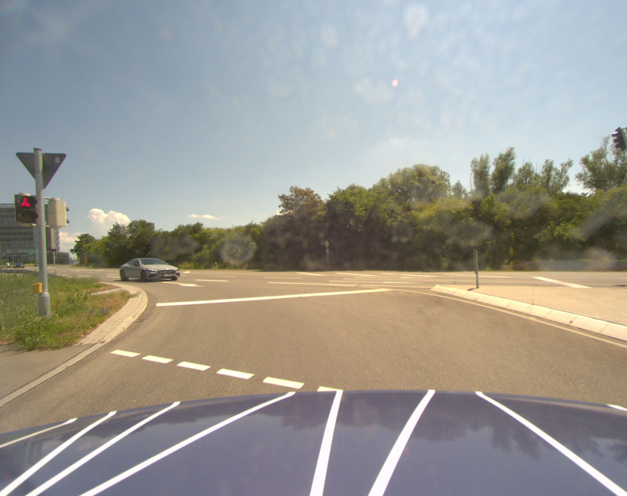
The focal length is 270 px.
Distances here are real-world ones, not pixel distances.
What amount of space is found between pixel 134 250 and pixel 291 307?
202ft

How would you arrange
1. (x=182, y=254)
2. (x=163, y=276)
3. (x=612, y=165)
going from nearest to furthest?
(x=163, y=276)
(x=612, y=165)
(x=182, y=254)

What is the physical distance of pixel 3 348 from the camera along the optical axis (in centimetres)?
580

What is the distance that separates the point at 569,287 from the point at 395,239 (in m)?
19.4

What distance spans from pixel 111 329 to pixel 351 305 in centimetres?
565

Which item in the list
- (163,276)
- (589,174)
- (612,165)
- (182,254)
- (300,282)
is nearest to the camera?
(300,282)

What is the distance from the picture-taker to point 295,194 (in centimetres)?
3535

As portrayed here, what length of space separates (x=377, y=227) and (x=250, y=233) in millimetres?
23803

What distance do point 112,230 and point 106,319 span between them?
70.6 m

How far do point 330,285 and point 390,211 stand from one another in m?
20.1

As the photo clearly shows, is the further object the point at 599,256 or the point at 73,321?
the point at 599,256

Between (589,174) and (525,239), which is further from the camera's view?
(589,174)

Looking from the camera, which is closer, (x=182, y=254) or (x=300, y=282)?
(x=300, y=282)

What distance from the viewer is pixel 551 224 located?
77.4ft

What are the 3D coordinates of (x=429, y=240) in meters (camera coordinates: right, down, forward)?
(12.88, -0.79, 28.71)

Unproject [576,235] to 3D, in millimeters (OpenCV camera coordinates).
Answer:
(22698, -1096, 21179)

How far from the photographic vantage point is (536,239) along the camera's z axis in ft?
72.6

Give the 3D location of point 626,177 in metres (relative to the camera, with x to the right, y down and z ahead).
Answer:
(35.02, -7.89, 27.13)

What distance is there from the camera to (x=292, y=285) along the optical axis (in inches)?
537

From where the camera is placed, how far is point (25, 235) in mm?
5845

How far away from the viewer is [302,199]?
109ft

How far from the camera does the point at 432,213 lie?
25561 millimetres

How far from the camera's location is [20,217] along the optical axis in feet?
18.9
